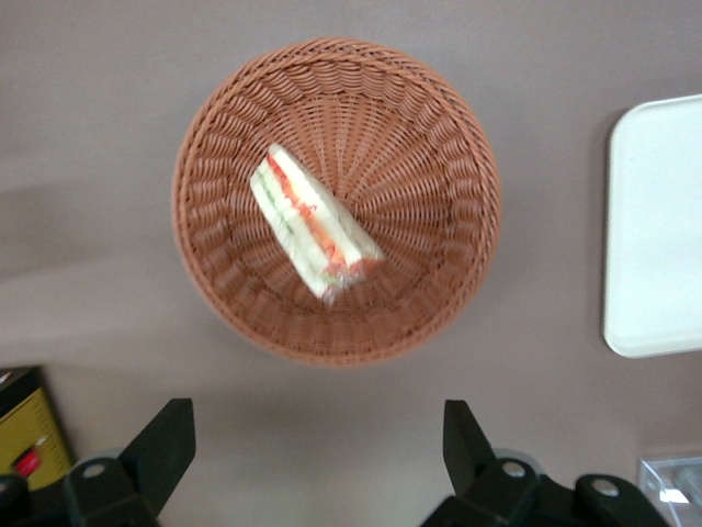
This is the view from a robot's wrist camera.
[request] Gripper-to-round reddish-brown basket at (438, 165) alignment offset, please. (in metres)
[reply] 0.094 m to the right / 0.109 m up
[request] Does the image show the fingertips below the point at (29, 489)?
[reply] no
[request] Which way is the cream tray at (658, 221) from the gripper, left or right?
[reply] right
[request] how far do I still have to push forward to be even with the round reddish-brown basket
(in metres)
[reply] roughly 0.265 m
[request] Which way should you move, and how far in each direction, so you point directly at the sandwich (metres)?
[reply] 0.019 m to the left / 0.047 m up
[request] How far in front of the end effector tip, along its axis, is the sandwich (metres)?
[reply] roughly 0.180 m
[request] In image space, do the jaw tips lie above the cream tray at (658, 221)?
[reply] no
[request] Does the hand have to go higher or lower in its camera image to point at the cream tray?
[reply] up
